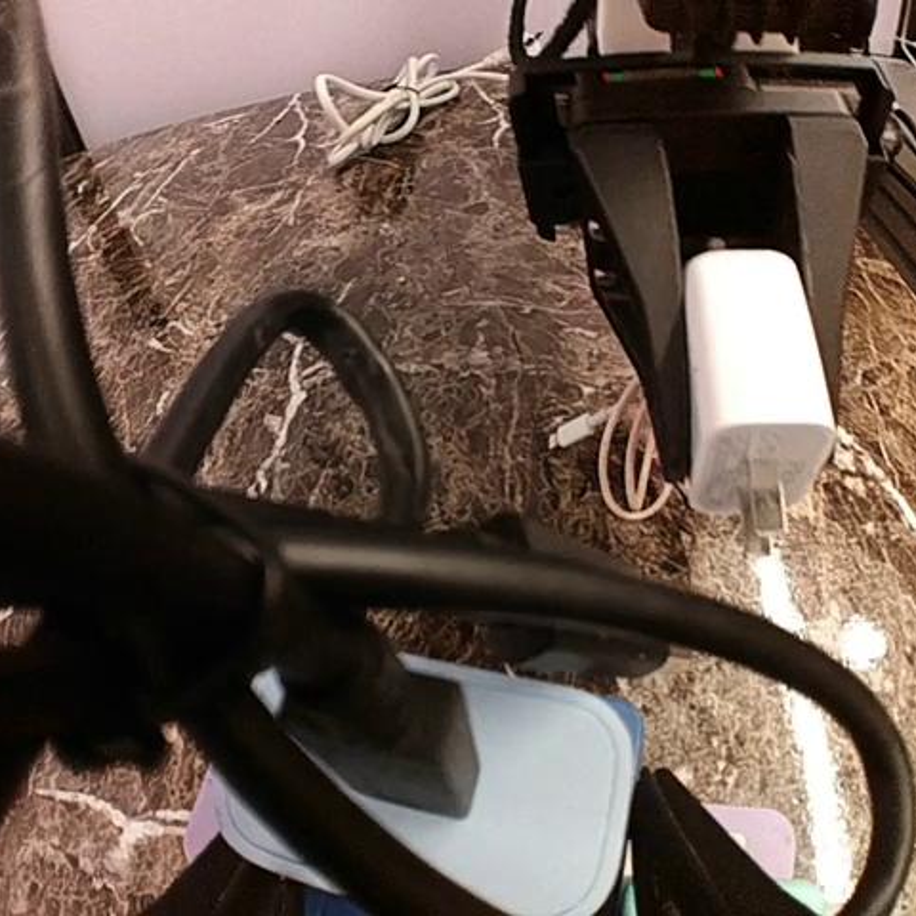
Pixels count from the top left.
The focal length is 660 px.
### do i go right to grab the white charger?
Yes.

